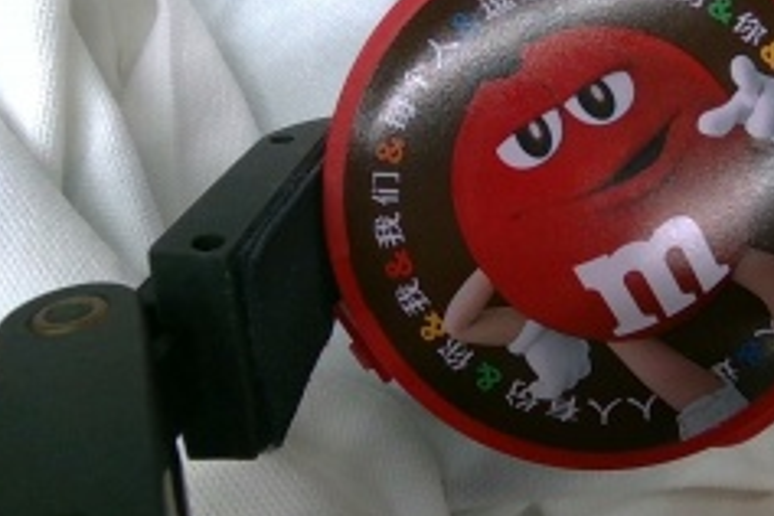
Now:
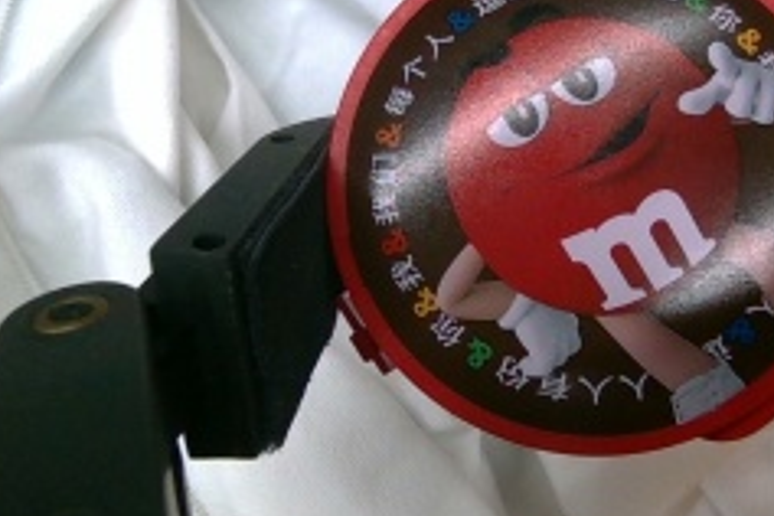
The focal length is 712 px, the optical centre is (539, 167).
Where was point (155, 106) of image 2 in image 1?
[27, 29]
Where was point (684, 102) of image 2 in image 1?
moved
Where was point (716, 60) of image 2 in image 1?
moved
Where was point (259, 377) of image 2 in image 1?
on the gripper
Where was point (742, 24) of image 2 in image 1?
moved
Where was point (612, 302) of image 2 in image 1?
moved
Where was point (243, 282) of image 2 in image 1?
on the gripper
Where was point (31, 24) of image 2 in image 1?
out of view
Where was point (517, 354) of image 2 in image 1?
moved
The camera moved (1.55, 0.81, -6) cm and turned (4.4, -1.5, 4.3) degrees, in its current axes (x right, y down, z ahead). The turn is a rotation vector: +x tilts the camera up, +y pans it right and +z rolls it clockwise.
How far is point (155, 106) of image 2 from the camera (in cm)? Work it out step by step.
Match in image 1: (27, 29)
Lens distortion: small
Without the rotation = (27, 29) rotated by (-4.4, 1.5, -4.3) degrees = (53, 124)
Shift in x = 53 − 155 = -102 px
Pixels from centre = 53 − 539 = -486 px
Depth = (focal length × move right − pixels from centre × move ahead) ÷ shift = (712 × 1.55 − (-486) × (-6)) ÷ (-102) = (1103.6 − 2916) ÷ (-102) = -1812.4 ÷ (-102) = 17.8 cm
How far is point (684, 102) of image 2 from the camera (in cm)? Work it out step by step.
Match in image 1: it moved, so can't triangulate
Estimated depth ≈ 7.7 cm
